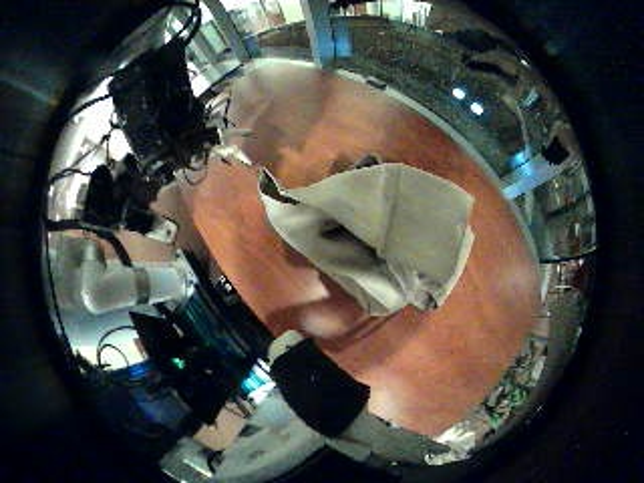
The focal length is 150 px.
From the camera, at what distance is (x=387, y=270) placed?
0.487 ft

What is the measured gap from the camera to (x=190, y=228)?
1.222m

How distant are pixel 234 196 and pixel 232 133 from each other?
15.7cm

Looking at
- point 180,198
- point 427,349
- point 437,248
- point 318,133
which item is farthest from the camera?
point 180,198

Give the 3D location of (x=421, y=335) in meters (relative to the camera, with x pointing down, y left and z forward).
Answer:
(0.180, -0.193, 0.213)

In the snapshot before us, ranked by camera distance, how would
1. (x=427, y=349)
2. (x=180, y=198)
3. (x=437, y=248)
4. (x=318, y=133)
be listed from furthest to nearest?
(x=180, y=198) → (x=318, y=133) → (x=427, y=349) → (x=437, y=248)

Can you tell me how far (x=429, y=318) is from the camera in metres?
0.215

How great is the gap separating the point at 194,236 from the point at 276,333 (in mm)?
1458

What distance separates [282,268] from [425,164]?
14.20 inches

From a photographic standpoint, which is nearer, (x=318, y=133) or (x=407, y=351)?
(x=407, y=351)

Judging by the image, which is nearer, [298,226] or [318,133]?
[298,226]

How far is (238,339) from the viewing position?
0.314 metres

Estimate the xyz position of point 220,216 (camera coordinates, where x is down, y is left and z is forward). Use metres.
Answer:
(-0.048, 0.218, 0.306)

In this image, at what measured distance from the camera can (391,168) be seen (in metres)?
0.152

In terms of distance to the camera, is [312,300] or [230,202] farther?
[230,202]

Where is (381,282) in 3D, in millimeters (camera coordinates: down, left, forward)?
(47, -67, 148)

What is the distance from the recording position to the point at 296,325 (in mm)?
250

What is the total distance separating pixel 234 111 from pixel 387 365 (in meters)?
0.793

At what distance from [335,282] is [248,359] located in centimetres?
31.7

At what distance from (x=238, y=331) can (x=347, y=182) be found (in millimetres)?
417

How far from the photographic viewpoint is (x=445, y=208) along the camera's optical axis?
14.1 centimetres

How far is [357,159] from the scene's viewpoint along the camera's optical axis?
0.917ft

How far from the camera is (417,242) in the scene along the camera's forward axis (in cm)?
14.0
